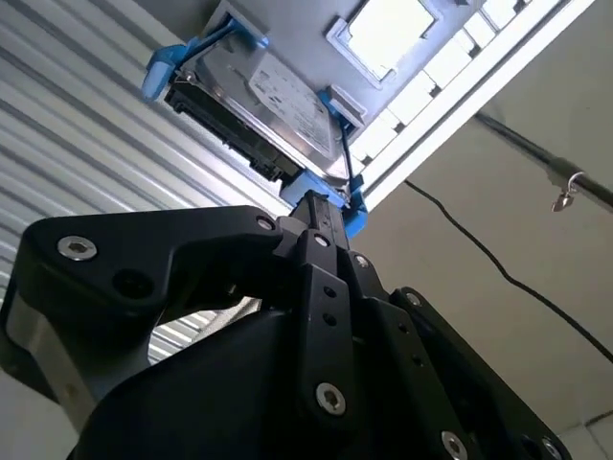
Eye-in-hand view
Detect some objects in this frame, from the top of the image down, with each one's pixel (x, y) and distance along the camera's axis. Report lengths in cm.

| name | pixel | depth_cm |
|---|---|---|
| silver hard drive | [261, 90] | 19.9 |
| metal hook | [565, 199] | 46.0 |

